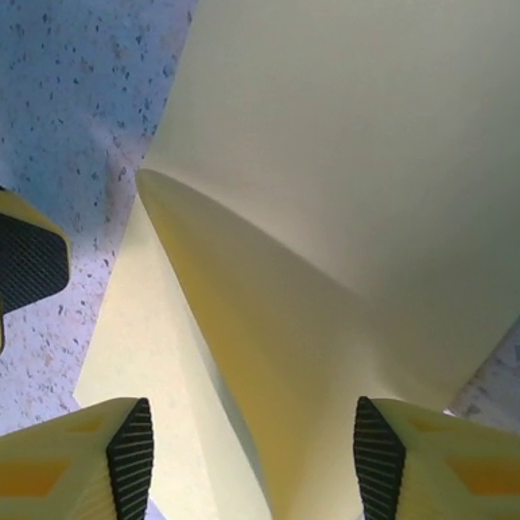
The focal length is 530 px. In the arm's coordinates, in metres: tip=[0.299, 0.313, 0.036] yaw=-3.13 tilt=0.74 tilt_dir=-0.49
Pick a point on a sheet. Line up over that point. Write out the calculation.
Sheet: at (433, 103)
Where the gripper would land: (334, 374)
Gap right in the picture ≈ 0.021 m
Gap up in the picture ≈ 0.056 m
Picture right, in the arm's axes = (cos(yaw), sin(yaw)) = (cos(-3.13), sin(-3.13)) = (-1.000, -0.012)
Picture up, in the arm's axes = (-sin(yaw), cos(yaw)) = (0.012, -1.000)
Move = gap right × picture right + gap up × picture up = 0.021 × (-1.000, -0.012) + 0.056 × (0.012, -1.000) = (-0.020, -0.056) m
Goal = tip + move = (0.299, 0.313) + (-0.020, -0.056) = (0.279, 0.257) m
Length of the move = √((-0.020)² + (-0.056)²) = 0.059 m
Lined up before moving (within 0.02 m)? 0.059 ≥ 0.02, so no
